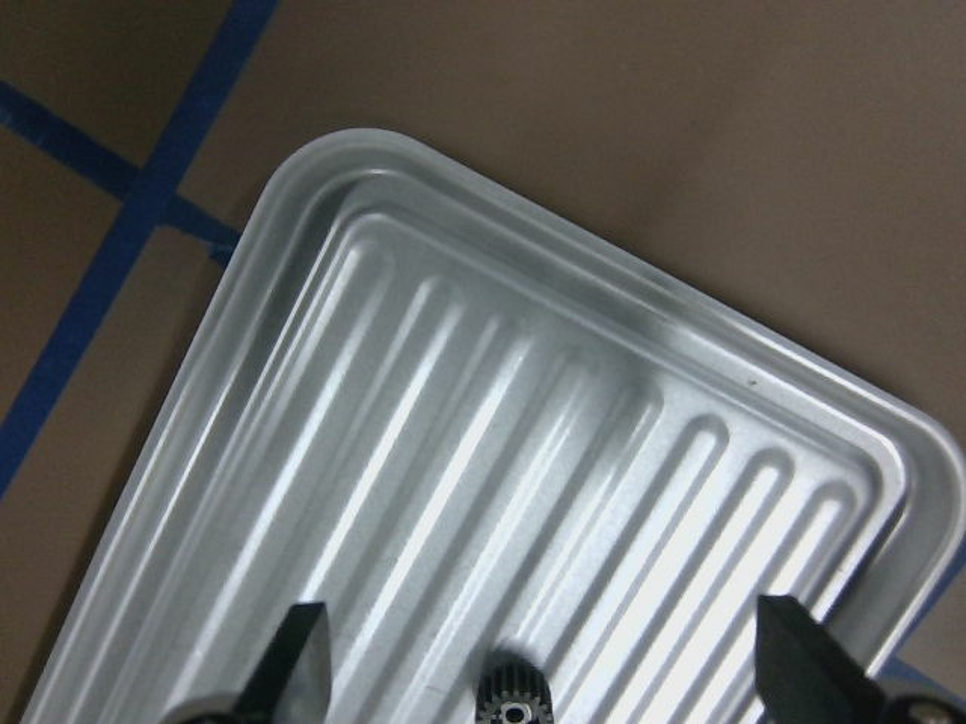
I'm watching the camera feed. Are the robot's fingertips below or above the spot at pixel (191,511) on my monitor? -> In the picture, the robot's fingertips are below the spot at pixel (191,511).
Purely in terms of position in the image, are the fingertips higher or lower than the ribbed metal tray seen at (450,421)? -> In the image, the fingertips appear lower than the ribbed metal tray seen at (450,421).
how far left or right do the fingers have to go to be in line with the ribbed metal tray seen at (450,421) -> In the left-right direction, the ribbed metal tray seen at (450,421) is displaced from the claw by 2.2 cm to the left.
